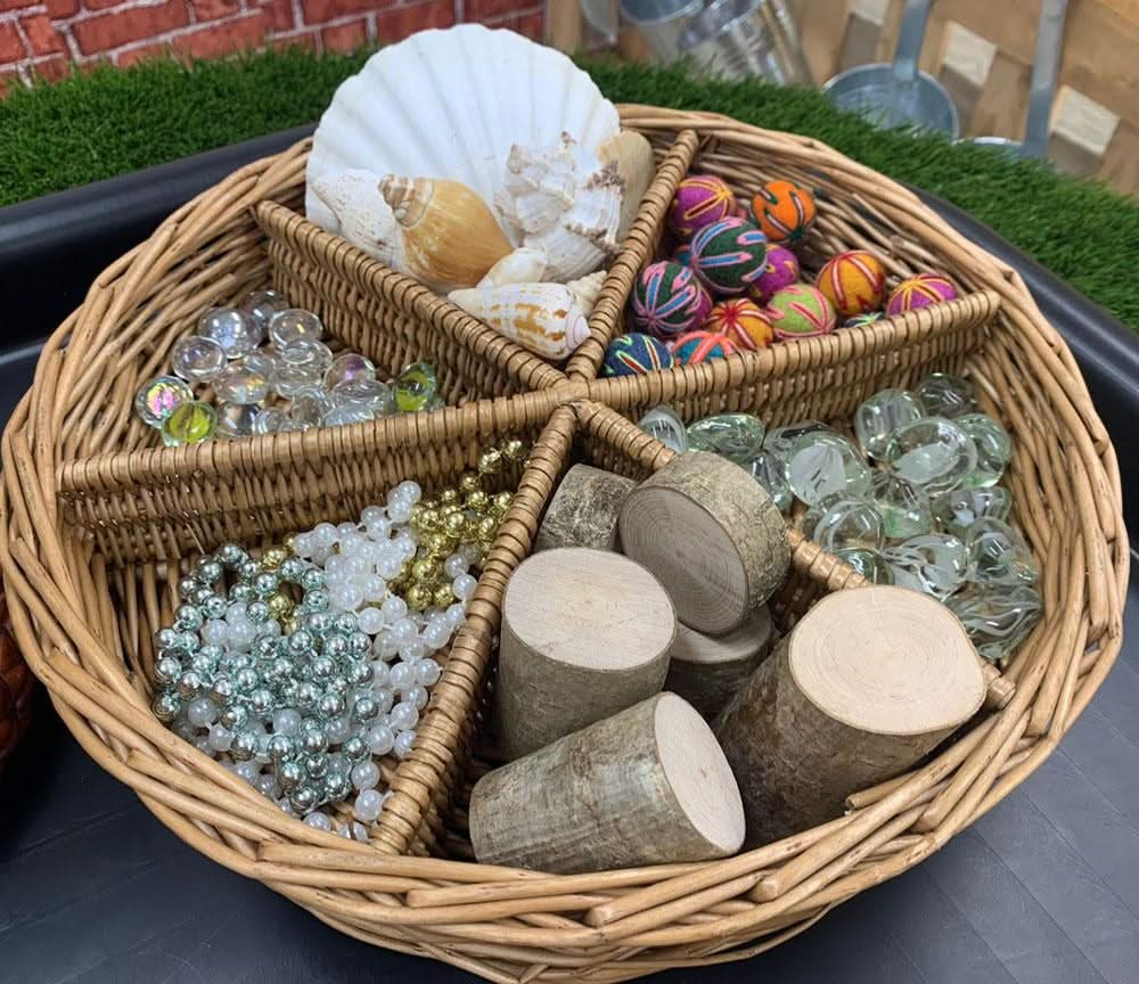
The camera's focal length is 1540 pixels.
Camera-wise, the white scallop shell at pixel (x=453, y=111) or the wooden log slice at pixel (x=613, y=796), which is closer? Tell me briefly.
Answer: the wooden log slice
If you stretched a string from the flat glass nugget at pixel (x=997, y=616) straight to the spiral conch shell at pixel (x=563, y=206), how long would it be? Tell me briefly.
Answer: 0.226 m
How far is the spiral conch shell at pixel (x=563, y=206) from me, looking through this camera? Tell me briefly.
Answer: Looks like 0.600 m.
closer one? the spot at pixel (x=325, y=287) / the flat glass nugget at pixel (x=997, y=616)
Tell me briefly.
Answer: The flat glass nugget at pixel (x=997, y=616), by the look of it.
